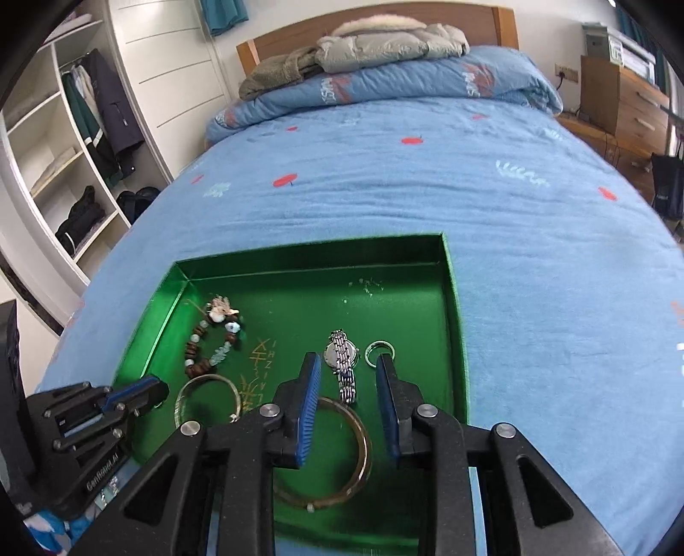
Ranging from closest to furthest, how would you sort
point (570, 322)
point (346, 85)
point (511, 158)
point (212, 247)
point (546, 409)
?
point (546, 409), point (570, 322), point (212, 247), point (511, 158), point (346, 85)

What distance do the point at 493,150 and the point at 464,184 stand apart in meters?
0.171

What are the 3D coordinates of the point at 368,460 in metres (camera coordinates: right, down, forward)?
(0.012, 0.096, 0.128)

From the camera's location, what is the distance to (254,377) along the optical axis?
0.187m

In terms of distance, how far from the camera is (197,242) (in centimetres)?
34.8

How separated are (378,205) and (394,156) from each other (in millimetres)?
161

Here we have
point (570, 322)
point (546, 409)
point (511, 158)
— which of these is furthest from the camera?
point (511, 158)

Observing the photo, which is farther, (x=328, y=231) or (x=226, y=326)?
(x=328, y=231)

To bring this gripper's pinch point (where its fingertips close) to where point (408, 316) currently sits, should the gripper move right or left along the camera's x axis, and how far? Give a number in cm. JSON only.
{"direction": "right", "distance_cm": 4.5}

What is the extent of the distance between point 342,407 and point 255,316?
12.1cm

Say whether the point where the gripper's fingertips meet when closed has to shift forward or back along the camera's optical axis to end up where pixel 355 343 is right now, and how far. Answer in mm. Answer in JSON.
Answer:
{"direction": "forward", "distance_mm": 62}

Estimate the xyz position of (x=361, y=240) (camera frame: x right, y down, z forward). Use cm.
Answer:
(1.1, -4.3, 21.6)

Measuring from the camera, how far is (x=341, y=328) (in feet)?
0.661

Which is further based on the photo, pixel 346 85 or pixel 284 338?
pixel 346 85

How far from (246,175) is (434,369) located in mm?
512

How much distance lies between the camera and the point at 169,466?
4.9cm

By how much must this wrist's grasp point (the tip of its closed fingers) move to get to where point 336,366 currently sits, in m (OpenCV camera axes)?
(-0.009, 0.013, 0.042)

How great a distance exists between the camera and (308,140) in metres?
0.561

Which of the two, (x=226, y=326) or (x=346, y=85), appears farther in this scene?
(x=346, y=85)

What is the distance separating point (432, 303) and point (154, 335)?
0.930 ft

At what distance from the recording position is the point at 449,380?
155 millimetres

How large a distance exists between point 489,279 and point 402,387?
0.158 m

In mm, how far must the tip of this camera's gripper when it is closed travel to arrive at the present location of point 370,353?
54

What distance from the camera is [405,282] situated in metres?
0.215

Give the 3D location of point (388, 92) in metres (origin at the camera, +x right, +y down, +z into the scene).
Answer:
(0.147, -0.722, 0.747)

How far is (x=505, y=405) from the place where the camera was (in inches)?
5.38

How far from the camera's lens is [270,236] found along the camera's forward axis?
306 millimetres
